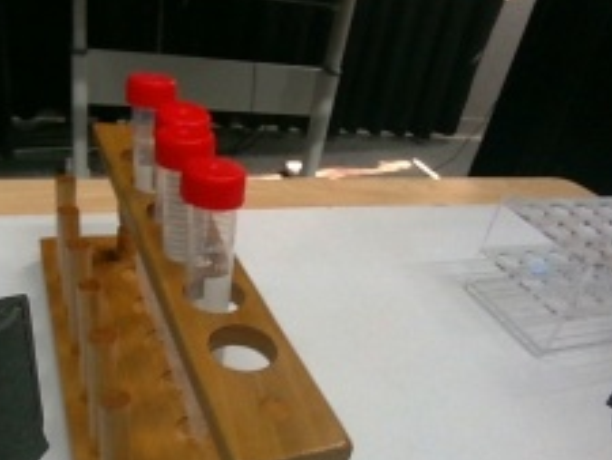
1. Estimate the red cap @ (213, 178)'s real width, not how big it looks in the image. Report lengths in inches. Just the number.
0.7
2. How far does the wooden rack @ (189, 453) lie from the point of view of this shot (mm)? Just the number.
240
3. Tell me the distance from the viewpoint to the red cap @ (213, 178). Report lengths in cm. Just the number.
18.3
